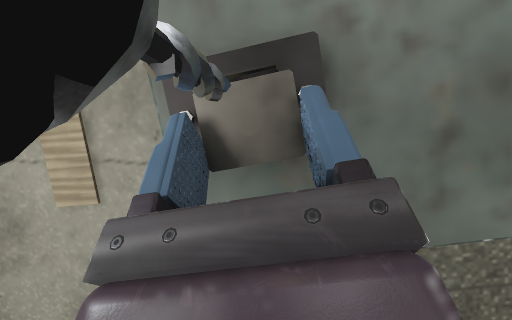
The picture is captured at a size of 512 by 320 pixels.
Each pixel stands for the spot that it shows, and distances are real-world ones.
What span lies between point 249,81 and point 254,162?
0.047m

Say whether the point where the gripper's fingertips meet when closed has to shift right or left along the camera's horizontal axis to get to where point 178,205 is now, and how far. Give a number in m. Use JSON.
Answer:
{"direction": "left", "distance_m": 0.029}

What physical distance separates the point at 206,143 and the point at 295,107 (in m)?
0.057

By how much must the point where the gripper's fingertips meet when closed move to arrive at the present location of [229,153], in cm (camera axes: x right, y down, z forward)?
(-1.2, 1.6, 0.4)

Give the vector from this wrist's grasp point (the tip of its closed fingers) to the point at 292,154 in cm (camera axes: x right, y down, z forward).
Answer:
(2.5, 1.7, 0.1)

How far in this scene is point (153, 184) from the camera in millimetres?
90

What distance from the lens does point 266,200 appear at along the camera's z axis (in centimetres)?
6.8

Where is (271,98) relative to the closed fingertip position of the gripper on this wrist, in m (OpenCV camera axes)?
(0.013, -0.015, -0.002)

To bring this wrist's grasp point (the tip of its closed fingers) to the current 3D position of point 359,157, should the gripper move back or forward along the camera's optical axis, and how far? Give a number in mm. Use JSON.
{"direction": "back", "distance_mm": 51}

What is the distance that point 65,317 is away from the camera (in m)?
1.282

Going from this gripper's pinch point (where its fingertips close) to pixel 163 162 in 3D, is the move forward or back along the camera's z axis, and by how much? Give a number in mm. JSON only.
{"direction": "back", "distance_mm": 33}

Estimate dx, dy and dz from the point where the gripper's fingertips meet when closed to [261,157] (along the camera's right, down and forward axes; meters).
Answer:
(0.007, 0.019, 0.003)

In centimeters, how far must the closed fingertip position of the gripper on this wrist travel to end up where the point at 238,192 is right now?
10.1

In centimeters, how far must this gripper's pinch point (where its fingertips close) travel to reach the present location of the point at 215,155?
2.8

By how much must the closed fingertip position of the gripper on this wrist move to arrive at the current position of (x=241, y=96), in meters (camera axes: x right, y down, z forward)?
(-0.005, -0.017, -0.001)

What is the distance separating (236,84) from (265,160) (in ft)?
0.156

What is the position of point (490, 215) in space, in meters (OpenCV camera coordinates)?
(0.209, 0.049, 0.197)

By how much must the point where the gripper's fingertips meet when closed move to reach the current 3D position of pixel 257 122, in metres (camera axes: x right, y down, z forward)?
(0.005, -0.002, 0.000)

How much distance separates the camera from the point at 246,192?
0.214 meters

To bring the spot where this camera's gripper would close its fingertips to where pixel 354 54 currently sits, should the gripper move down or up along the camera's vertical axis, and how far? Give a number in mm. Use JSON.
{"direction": "up", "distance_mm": 70}
